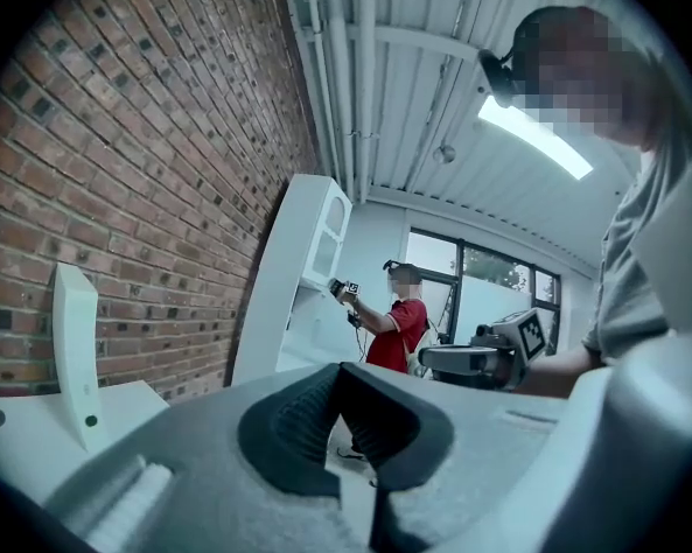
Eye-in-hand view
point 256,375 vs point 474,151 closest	point 256,375
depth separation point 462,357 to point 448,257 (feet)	7.5
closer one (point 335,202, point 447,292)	point 335,202
